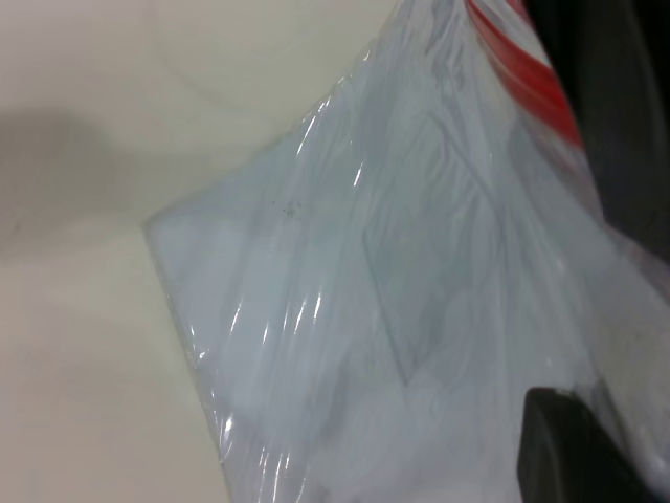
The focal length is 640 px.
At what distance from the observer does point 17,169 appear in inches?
16.23

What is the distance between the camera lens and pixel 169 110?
425 mm

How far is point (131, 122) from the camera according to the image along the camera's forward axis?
0.423 metres

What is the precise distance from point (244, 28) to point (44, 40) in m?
0.152

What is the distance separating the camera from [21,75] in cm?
45.8

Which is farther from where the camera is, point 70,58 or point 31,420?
point 70,58

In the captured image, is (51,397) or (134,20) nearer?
(51,397)

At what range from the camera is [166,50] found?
18.00 inches

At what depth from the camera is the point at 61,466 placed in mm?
303

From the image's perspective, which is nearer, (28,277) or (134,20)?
(28,277)

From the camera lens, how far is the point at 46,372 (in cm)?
33.1

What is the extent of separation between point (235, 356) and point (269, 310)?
0.81 inches

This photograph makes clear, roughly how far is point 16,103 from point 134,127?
9.4 centimetres

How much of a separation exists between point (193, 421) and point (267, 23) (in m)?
0.291

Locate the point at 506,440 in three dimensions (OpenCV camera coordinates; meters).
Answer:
(0.053, 0.056, 0.194)

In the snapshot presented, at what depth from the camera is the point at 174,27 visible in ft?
1.544

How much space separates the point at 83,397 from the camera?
321mm

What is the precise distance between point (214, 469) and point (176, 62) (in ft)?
0.939

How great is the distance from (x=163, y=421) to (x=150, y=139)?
0.190 m

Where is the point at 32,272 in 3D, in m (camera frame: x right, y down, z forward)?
(-0.169, 0.009, 0.367)

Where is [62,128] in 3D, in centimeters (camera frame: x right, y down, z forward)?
(-17.7, -8.5, 42.6)
